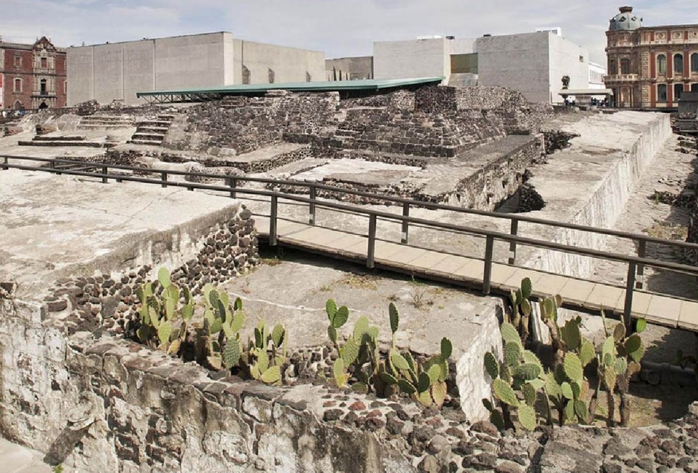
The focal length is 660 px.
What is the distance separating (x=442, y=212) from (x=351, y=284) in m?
3.96

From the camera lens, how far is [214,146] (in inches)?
698

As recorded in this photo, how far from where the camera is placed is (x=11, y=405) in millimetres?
5961

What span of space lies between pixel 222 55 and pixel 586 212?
103ft

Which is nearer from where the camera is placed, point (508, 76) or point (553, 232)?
point (553, 232)

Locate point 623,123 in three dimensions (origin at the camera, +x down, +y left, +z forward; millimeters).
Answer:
(-4950, -12000, 28922)

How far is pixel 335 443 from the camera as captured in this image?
4.43m

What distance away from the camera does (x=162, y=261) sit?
23.4 feet

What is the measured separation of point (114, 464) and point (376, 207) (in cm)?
724

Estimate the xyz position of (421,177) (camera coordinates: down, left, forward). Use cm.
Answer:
(-128, -158, 1434)

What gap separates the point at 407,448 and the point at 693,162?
24.3 m

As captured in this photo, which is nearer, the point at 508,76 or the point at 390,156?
the point at 390,156

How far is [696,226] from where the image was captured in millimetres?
12344

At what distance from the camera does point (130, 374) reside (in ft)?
17.1

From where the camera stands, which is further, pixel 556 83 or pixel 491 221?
pixel 556 83

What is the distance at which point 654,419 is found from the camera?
6.18m

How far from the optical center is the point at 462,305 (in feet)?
22.9

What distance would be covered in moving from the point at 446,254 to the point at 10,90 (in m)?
64.0

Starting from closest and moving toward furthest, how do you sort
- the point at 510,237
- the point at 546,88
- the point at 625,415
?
1. the point at 625,415
2. the point at 510,237
3. the point at 546,88

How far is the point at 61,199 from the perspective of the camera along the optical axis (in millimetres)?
8320

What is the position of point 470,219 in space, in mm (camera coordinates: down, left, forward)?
(-270, -1972, 10750)

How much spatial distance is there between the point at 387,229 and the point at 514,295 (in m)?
3.41

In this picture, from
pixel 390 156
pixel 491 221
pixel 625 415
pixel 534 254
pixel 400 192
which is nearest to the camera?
pixel 625 415
